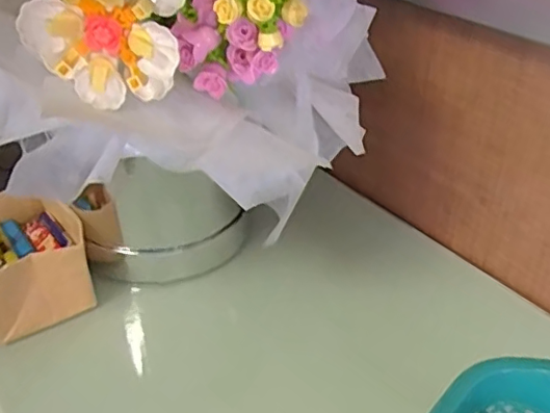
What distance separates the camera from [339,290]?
0.680m

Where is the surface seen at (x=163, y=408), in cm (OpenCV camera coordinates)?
(-10.8, 19.7, 59.9)

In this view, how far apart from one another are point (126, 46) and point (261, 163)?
115 mm

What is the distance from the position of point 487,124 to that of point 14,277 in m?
0.395

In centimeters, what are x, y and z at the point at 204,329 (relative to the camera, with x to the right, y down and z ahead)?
(-6.8, 11.8, 59.3)

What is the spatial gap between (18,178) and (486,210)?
0.382 m

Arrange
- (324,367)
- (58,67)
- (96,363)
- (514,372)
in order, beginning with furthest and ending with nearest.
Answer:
(324,367) → (96,363) → (58,67) → (514,372)

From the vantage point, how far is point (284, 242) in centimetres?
61.3

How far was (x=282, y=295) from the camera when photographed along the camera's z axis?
63.6cm

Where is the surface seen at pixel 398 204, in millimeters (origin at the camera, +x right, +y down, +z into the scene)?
(127, -2, 626)

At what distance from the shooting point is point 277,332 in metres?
0.645

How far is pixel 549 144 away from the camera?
0.461m

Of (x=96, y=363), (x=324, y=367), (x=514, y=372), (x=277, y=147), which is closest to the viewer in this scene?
(x=514, y=372)

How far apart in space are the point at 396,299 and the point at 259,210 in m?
0.237

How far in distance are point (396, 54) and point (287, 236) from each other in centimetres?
20.4

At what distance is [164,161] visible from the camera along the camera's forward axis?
15.39 inches

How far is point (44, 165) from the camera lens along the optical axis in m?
0.423

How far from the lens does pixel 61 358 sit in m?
0.523

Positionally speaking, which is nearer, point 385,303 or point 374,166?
point 374,166

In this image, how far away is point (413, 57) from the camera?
54.9cm

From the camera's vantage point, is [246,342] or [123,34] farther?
[246,342]

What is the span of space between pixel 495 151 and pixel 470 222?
3.16 inches

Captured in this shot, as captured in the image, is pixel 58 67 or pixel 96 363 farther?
pixel 96 363
